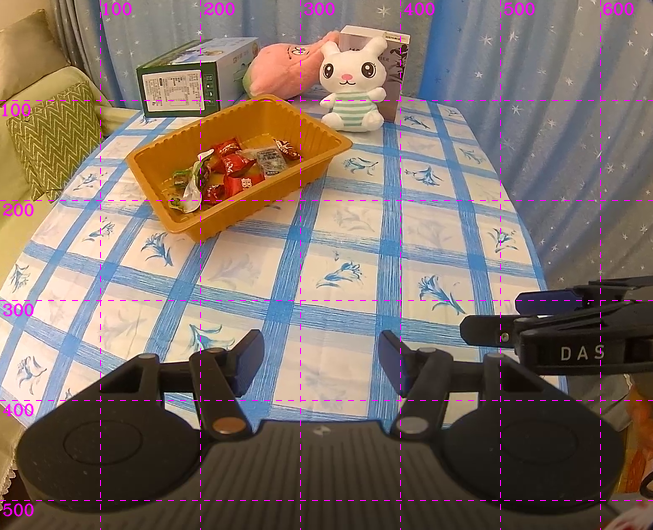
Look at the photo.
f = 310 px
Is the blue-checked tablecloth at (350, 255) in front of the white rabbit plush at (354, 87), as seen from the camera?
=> Yep.
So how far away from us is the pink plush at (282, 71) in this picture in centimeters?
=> 54.5 cm.
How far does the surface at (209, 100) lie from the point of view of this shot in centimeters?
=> It's about 54.3 cm away.
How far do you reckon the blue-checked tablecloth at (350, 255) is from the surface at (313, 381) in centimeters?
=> Straight line: 16.3 cm.
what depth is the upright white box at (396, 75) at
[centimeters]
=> Somewhere near 52.0 cm.
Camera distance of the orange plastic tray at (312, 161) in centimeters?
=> The camera is 38.5 cm from the orange plastic tray at (312, 161).
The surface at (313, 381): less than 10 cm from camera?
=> Nope.
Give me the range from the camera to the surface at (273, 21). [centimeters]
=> 69.0 cm or so.
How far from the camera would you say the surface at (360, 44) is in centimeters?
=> Close to 48.4 cm.
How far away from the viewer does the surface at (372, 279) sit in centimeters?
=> It's 36.2 cm away.
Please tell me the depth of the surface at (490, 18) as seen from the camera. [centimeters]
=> Estimated at 49.1 cm.
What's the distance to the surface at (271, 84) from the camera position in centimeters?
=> Depth: 53.9 cm.
